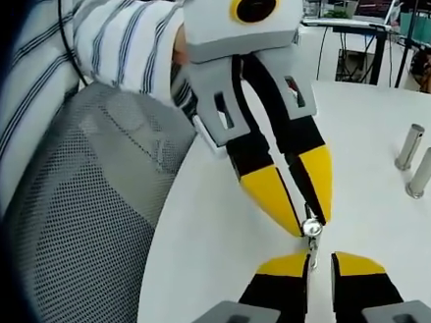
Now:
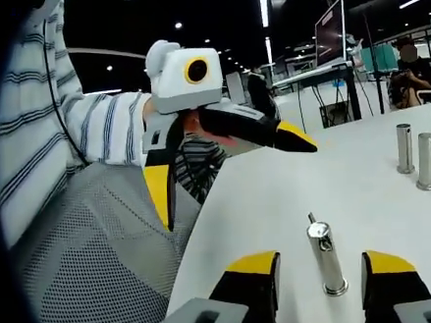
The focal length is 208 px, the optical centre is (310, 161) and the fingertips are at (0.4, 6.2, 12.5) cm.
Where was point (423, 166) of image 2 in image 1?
[419, 175]
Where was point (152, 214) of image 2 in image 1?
[145, 135]
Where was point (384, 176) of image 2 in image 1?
[381, 165]
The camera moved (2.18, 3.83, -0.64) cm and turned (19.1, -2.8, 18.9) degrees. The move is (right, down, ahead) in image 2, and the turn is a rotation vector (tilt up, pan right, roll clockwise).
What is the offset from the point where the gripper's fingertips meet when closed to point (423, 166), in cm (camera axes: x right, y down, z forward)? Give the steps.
In image 1: (419, 175)
Lens distortion: too large to triangulate
Depth by eye ≈ 21.0 cm
Right of the camera ≈ 12.7 cm
Down from the camera ≈ 0.5 cm
From the fingertips = (right, down, depth) − fingertips = (12.7, 0.5, 21.0) − (0.4, 6.2, 12.5) = (12.3, -5.7, 8.5) cm
Would the fingertips close on that exact spot? no
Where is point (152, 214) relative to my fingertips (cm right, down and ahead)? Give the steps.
In image 1: (145, 135)
Lens distortion: too large to triangulate
Depth by eye ≈ 22.4 cm
Right of the camera ≈ -22.2 cm
Down from the camera ≈ 7.4 cm
From the fingertips = (right, down, depth) − fingertips = (-22.2, 7.4, 22.4) − (0.4, 6.2, 12.5) = (-22.6, 1.2, 9.9) cm
Would the fingertips close on that exact spot? no
